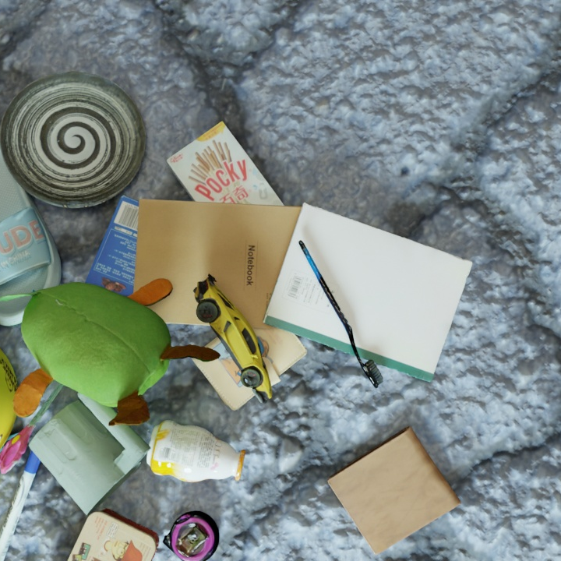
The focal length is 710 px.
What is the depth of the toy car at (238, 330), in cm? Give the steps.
Edge pixels: (198, 281), (272, 396)
Actual span ≈ 15.2 cm
Span in pixels = √((272 - 198)² + (396 - 281)²) = 137 px
Depth = focal length · actual span / span in pixels = 710 · 15.2 / 137 = 78.8 cm
